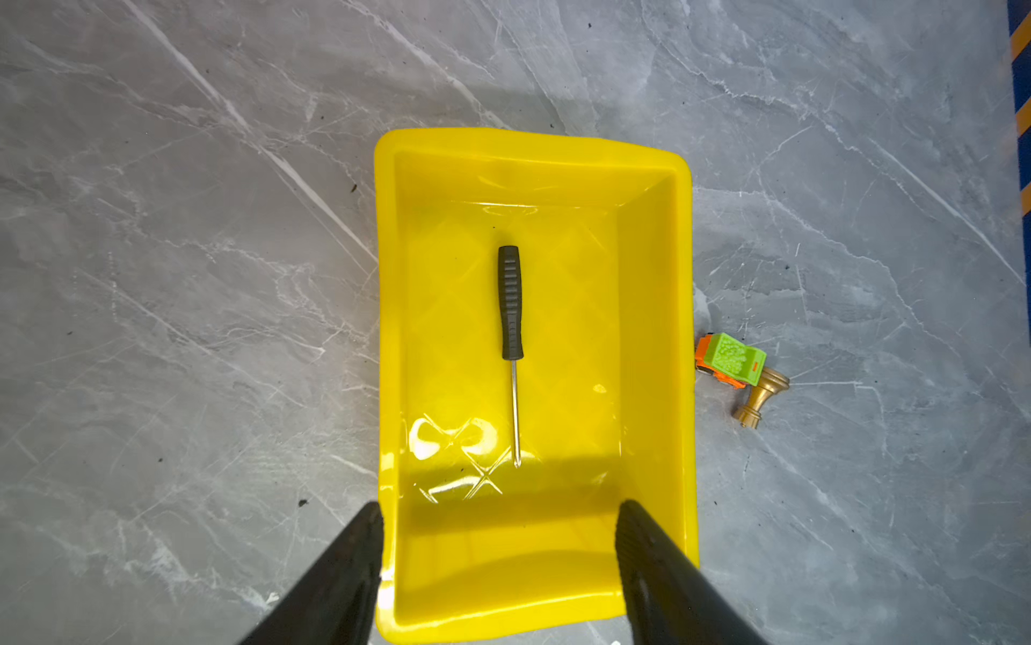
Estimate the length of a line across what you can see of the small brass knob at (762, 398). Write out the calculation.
True size ≈ 4.7 cm
Endpoints: (744, 426), (779, 373)
Apparent size = √((779 - 744)² + (426 - 373)²) = 64 px
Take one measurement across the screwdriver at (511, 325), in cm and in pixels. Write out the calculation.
True size ≈ 14.9 cm
Endpoints: (508, 245), (517, 468)
Apparent size = √((517 - 508)² + (468 - 245)²) = 223 px
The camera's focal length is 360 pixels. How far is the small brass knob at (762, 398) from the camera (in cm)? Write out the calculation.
Depth = focal length · true size / apparent size = 360 · 4.7 / 64 = 26.4 cm
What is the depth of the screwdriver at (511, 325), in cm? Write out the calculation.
Depth = focal length · true size / apparent size = 360 · 14.9 / 223 = 24.1 cm
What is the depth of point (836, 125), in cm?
32.7
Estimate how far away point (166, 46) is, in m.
0.231
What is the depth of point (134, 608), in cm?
22.2
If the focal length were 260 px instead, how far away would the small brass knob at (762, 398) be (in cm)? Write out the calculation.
Depth = focal length · true size / apparent size = 260 · 4.7 / 64 = 19.1 cm
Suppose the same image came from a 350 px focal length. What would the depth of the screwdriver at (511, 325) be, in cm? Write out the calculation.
Depth = focal length · true size / apparent size = 350 · 14.9 / 223 = 23.4 cm
